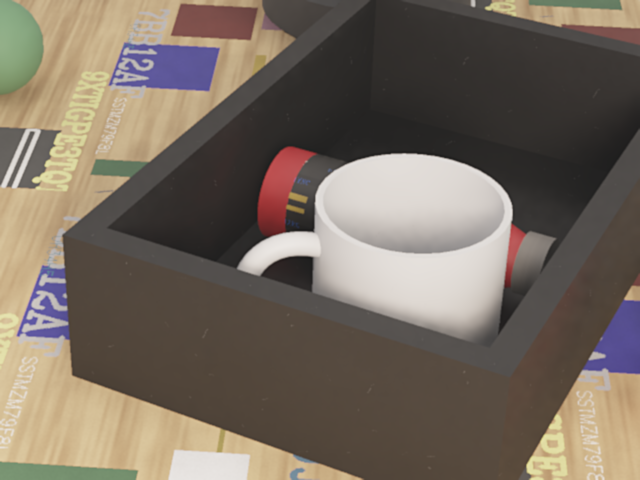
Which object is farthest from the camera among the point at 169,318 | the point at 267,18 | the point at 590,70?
the point at 267,18

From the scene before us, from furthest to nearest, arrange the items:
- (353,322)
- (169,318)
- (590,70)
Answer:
(590,70) > (169,318) > (353,322)

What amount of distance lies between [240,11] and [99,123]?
17.1 centimetres

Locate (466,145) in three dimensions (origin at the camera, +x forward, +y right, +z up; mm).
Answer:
(877, 82, 53)

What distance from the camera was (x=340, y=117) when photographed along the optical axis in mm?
870

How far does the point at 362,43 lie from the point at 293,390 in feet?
0.94

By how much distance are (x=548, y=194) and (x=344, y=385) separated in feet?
0.82

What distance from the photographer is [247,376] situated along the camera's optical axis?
648 millimetres

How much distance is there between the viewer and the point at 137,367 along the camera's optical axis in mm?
675

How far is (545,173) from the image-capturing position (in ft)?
2.80

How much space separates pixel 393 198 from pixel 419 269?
0.08 m

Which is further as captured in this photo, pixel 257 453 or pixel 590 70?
pixel 590 70

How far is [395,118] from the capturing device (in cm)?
90.0

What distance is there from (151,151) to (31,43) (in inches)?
3.84

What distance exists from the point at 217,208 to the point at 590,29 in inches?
14.30

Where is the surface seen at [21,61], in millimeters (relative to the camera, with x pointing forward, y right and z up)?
(887, -169, 101)

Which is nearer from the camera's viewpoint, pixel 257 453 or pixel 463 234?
pixel 257 453

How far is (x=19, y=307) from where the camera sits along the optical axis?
29.11 inches

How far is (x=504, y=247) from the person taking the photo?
65.5 cm

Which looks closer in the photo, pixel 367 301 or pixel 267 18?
pixel 367 301

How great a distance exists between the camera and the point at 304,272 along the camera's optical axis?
2.514 ft

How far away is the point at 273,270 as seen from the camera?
76.7 centimetres

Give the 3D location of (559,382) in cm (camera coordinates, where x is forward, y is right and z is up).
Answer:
(67.2, 10.3, -6.1)
